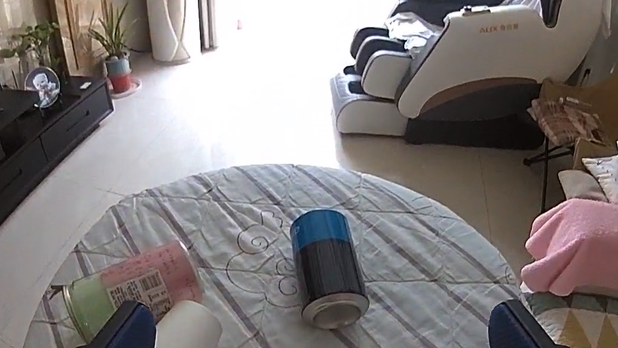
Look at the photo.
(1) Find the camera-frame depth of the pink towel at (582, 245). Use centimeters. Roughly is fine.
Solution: about 72 centimeters
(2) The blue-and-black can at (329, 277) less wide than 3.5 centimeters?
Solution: no
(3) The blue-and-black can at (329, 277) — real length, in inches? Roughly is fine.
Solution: about 5 inches
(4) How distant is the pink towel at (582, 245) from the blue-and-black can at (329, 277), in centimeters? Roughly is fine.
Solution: about 65 centimeters
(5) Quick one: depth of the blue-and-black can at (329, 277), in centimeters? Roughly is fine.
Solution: about 36 centimeters
